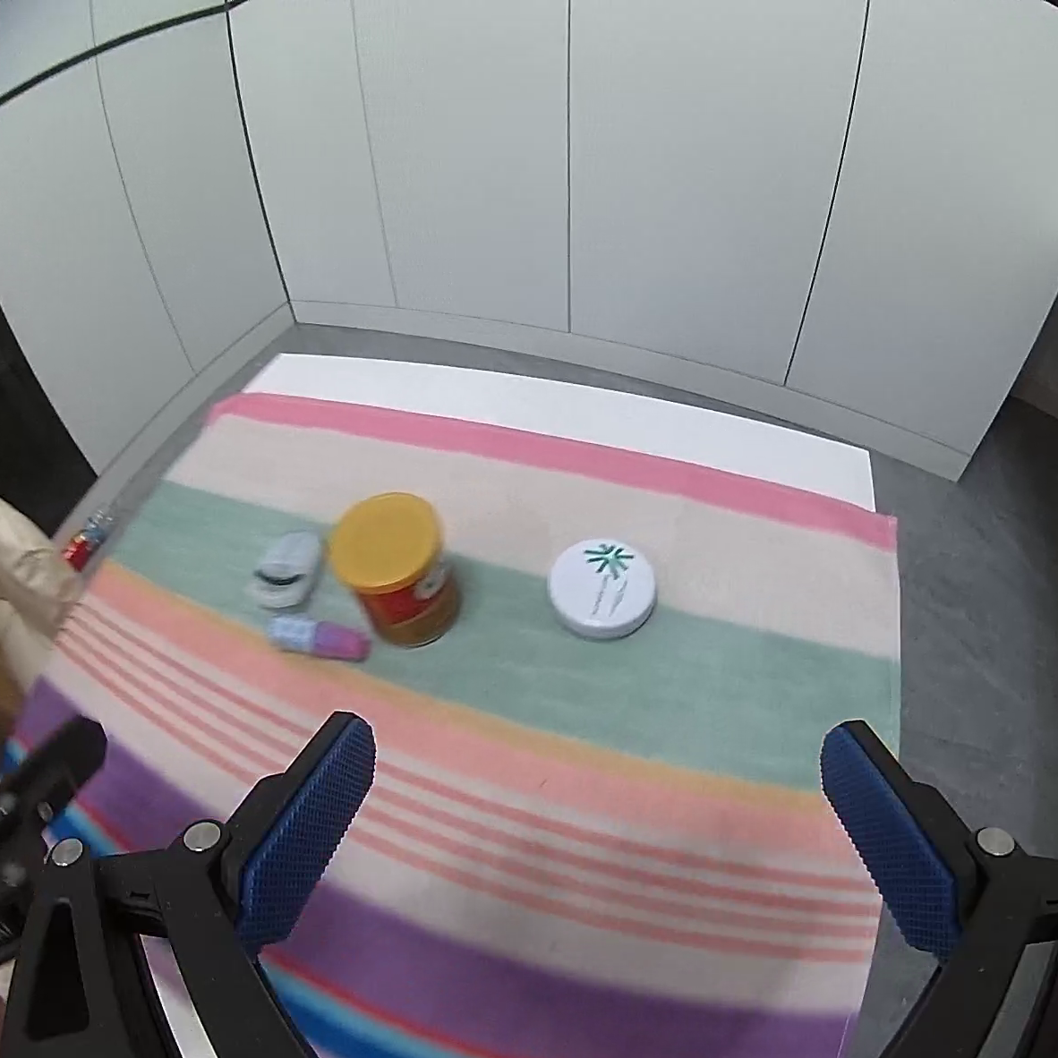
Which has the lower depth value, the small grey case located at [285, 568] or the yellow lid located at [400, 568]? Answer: The yellow lid
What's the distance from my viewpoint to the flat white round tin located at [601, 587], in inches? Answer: 11.3 in
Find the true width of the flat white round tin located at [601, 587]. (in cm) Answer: 5.7 cm
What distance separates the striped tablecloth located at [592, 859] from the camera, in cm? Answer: 22.2 cm
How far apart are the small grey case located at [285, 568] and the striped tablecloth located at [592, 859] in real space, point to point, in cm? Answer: 23.3 cm
